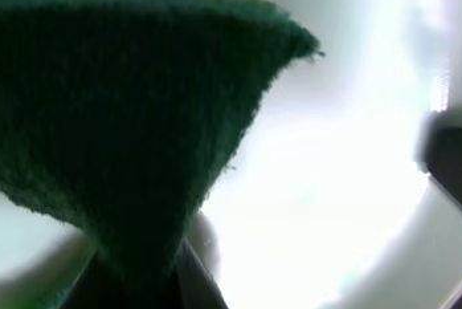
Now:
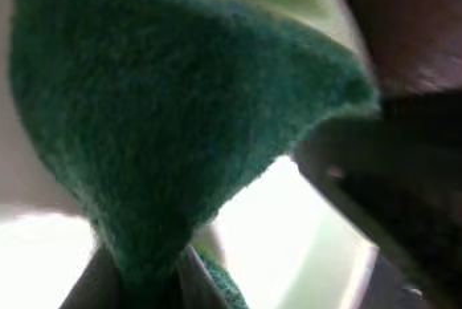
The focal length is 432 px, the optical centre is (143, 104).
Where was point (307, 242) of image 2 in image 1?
[408, 231]
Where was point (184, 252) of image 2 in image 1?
on the gripper
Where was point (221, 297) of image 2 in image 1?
on the gripper
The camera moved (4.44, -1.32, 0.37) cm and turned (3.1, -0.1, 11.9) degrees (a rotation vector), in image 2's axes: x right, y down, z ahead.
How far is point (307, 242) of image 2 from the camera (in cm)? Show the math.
Same point in image 1: (408, 231)
Lens distortion: small
Corrected for the turn = (408, 231) rotated by (-3.1, 0.1, -11.9) degrees = (436, 198)
Disparity in x = 436 - 307 = 129 px
Pixels from centre = 436 - 143 = 293 px
Depth = (focal length * move right - pixels from centre * move ahead) / disparity = (432 * 4.44 - 293 * 0.37) / 129 = (1918.08 - 108.41) / 129 = 1809.67 / 129 = 14.0 cm
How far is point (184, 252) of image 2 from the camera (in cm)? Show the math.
Same point in image 1: it moves with the camera, so can't triangulate
Estimated depth ≈ 8.2 cm
